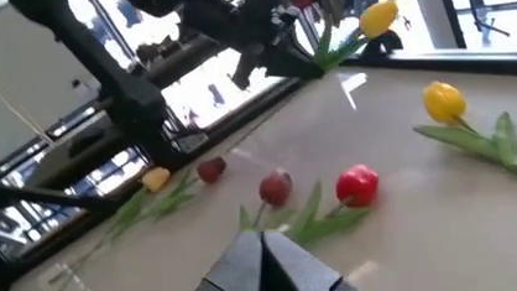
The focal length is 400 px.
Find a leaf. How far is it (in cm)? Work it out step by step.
Position in the image: (455, 135)
Endpoints: (425, 125), (496, 151)
Apparent span = √((496 - 425)² + (151 - 125)²) = 76 px
True span ≈ 6.9 cm
Depth = focal length · true span / apparent span = 400 · 6.9 / 76 = 36.3 cm
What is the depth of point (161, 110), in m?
0.718
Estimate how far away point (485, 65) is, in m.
0.448
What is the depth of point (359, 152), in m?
0.454
